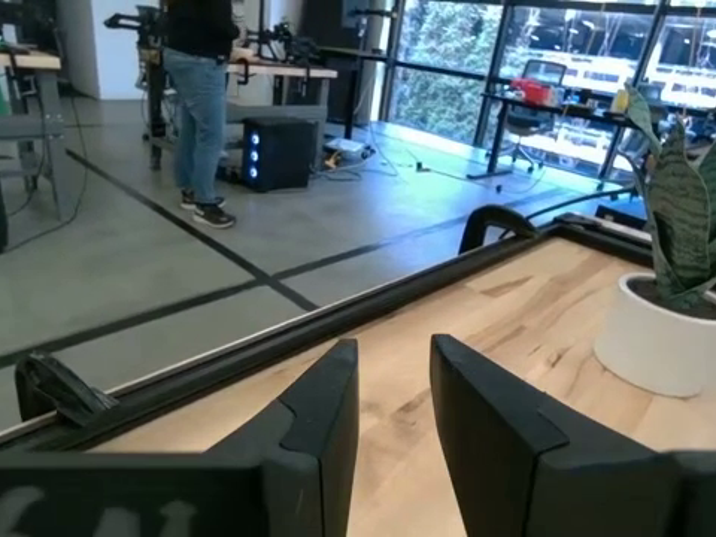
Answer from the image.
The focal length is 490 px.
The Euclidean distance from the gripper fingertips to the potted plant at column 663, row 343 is 389mm.
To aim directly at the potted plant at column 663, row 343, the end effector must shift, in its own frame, down.
